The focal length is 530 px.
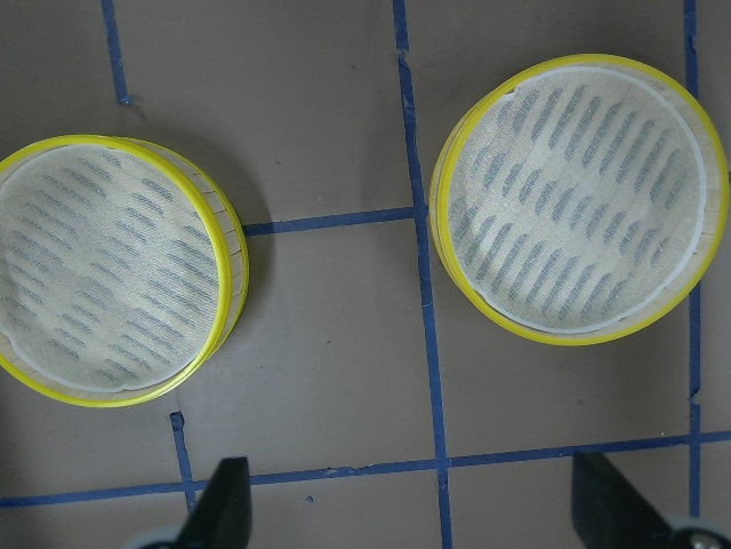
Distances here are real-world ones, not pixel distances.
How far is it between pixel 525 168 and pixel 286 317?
0.243 meters

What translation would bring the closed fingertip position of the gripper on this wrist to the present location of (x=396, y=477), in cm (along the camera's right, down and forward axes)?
(1.6, 13.5, 34.5)

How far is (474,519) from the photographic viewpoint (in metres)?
0.511

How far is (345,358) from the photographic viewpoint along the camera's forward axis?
0.487m

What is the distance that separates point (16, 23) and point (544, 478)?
61.9 centimetres

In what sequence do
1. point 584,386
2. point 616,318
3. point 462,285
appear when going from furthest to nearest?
point 584,386 → point 616,318 → point 462,285

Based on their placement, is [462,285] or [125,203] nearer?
[462,285]

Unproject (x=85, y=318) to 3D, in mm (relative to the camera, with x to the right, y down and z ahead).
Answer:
(-244, 38, 459)

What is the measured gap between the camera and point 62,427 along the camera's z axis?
0.504 meters

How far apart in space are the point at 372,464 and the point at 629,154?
35.3 centimetres

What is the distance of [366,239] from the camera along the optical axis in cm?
46.9

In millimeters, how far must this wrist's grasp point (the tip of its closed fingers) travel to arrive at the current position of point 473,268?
301

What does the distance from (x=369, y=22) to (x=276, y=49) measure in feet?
0.263

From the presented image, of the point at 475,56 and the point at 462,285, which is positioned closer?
the point at 462,285

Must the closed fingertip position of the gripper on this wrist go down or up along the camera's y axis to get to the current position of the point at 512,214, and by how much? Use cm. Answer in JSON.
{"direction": "up", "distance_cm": 10.7}

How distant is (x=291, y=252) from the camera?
0.472 meters

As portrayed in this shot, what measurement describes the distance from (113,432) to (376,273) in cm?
29.3

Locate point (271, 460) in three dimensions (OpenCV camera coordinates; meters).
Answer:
(-0.092, 0.176, 0.505)

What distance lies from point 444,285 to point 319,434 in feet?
0.599

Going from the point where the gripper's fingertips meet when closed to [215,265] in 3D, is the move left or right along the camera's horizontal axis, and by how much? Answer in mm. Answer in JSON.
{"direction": "left", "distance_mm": 140}

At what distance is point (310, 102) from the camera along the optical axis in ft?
1.479

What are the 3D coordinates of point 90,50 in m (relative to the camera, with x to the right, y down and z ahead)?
(-0.235, -0.189, 0.448)

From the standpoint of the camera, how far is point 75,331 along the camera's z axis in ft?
1.510

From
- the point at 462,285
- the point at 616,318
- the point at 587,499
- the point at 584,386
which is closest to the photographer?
the point at 587,499

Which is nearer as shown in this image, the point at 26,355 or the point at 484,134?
the point at 484,134

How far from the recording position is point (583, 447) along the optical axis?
1.630ft

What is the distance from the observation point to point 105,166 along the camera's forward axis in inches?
17.16
